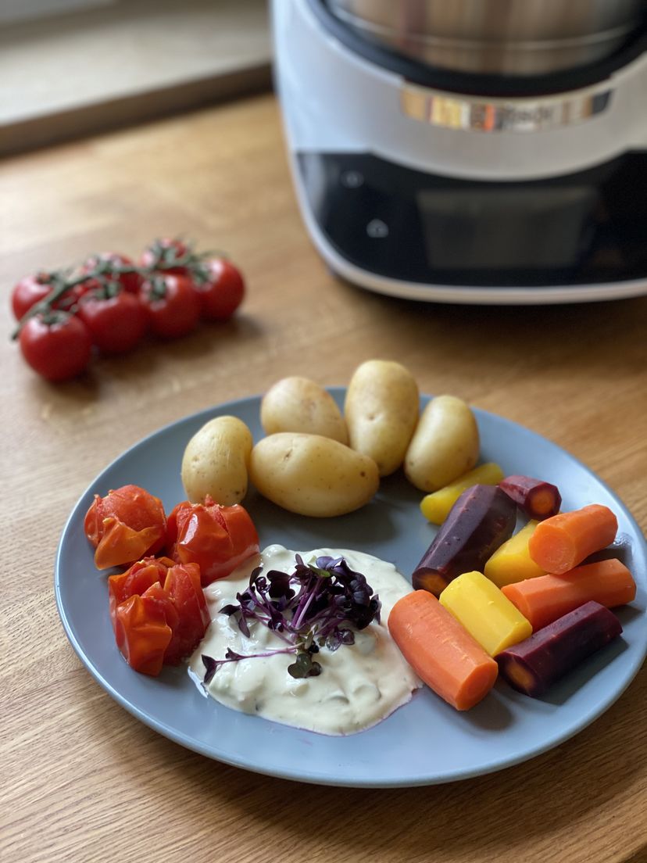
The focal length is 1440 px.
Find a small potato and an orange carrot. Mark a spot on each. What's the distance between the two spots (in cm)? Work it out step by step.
Small potato: at (312, 474), depth: about 68.4 cm
Orange carrot: at (572, 591), depth: about 62.0 cm
Difference in the image plane: about 12.2 cm
Depth difference = 68.4 - 62.0 = 6.4 cm
Straight-line distance = sqrt(difference in the image plane^2 + depth difference^2) = sqrt(12.2^2 + 6.4^2) = 13.8 cm
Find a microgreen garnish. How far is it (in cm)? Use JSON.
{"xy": [302, 611], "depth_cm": 60.8}
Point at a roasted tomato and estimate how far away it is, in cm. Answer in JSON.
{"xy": [157, 613], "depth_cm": 59.7}
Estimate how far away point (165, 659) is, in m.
0.604
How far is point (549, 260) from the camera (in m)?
0.830
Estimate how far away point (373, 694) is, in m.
0.588
